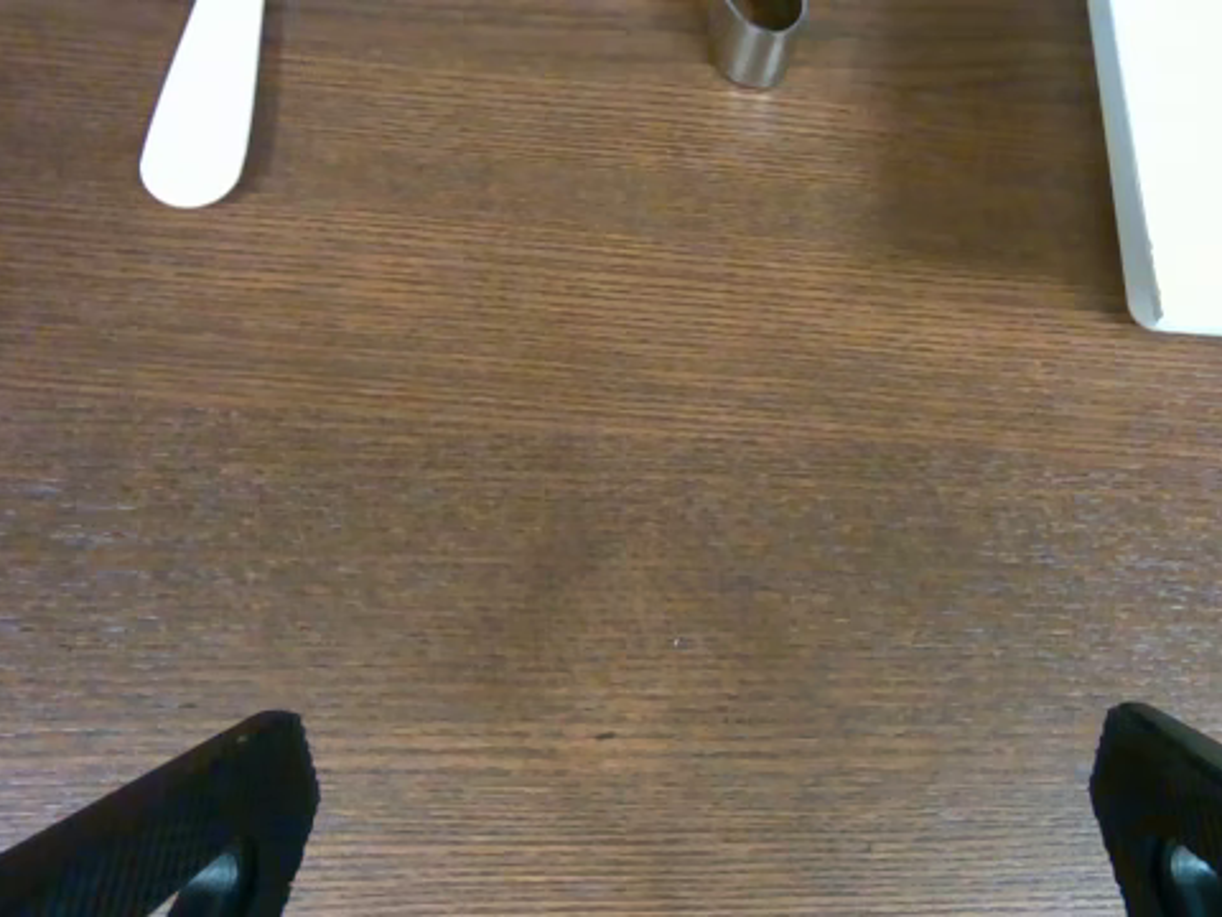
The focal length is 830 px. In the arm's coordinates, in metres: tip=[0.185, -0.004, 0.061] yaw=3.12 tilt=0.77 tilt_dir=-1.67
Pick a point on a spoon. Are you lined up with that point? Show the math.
Spoon: pixel (194, 149)
Where the gripper would land if it went straight down: (674, 742)
Error right in the image ≈ -0.117 m
Error up in the image ≈ 0.130 m
Image right, in the arm's axes = (cos(yaw), sin(yaw)) = (cos(3.12), sin(3.12)) = (-1.000, 0.022)
Image up, in the arm's axes = (-sin(yaw), cos(yaw)) = (-0.022, -1.000)
Move = error right × image right + error up × image up = -0.117 × (-1.000, 0.022) + 0.130 × (-0.022, -1.000) = (0.114, -0.133) m
New position = tip + move = (0.185, -0.004) + (0.114, -0.133) = (0.299, -0.137) m
Length of the move = √(0.114² + (-0.133)²) = 0.175 m
Lined up (within 0.02 m)? 0.175 ≥ 0.02, so no
